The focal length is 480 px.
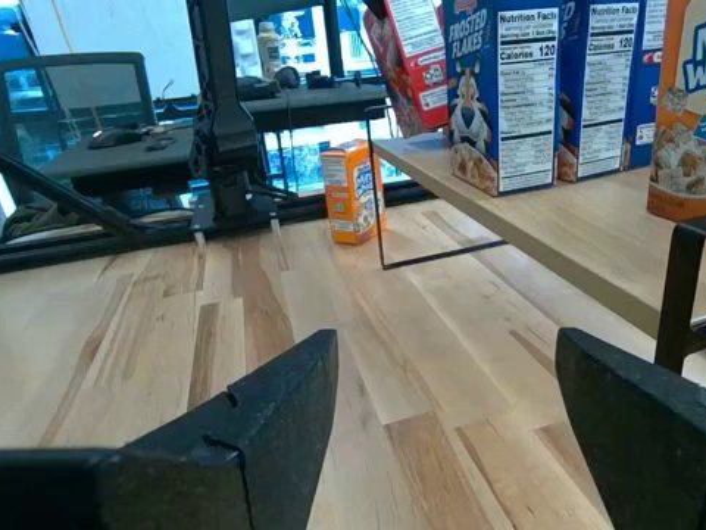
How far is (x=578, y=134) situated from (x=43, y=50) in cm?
325.2

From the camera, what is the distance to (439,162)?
379mm

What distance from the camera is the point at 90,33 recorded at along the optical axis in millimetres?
2672

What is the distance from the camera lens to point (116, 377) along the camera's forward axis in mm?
427

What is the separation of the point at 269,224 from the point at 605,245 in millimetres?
598

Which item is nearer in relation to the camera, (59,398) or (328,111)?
(59,398)

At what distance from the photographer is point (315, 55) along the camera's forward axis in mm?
1517

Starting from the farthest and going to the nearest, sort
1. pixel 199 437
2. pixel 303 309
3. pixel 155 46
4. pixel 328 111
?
pixel 155 46 > pixel 328 111 > pixel 303 309 > pixel 199 437

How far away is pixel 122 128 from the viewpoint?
53.30 inches

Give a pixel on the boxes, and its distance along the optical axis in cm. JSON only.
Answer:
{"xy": [522, 130], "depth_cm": 26.7}

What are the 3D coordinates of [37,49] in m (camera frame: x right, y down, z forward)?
(-1.706, -1.175, 2.789)

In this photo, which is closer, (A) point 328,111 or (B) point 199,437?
(B) point 199,437

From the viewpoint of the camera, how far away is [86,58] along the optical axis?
1.675 m

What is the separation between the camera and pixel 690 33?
0.620 ft

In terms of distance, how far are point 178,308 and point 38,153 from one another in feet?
5.201

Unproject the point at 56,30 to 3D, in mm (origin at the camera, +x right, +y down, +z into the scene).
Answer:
(-1529, -1221, 2650)

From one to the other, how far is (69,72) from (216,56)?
1.349m

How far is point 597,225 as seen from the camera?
22.3 cm
